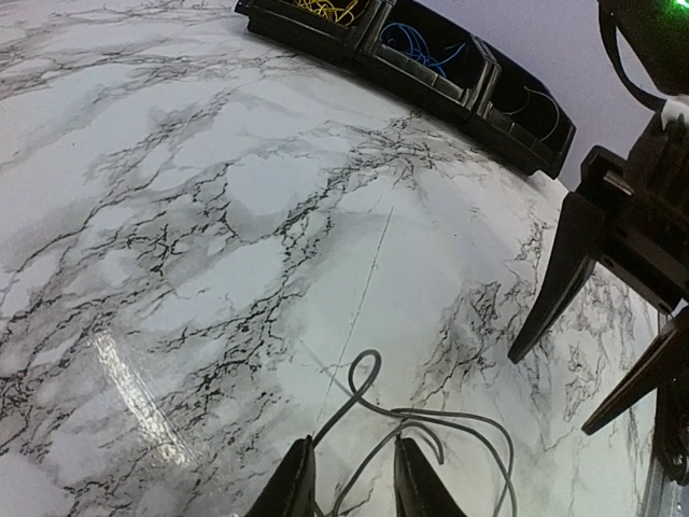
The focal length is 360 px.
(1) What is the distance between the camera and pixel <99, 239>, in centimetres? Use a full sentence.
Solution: From where the picture was taken, pixel <99, 239> is about 13.0 cm away.
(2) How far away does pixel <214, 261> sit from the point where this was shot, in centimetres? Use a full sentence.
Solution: In camera coordinates, pixel <214, 261> has a depth of 15.0 cm.
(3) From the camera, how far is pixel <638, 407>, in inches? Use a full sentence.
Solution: Pixel <638, 407> lies at roughly 9.1 in from the camera.
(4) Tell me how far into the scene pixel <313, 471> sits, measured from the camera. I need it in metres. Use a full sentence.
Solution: Measured from the camera, pixel <313, 471> is 0.092 m away.
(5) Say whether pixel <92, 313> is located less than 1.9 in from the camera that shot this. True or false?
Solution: False
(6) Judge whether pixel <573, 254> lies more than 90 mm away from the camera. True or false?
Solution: True
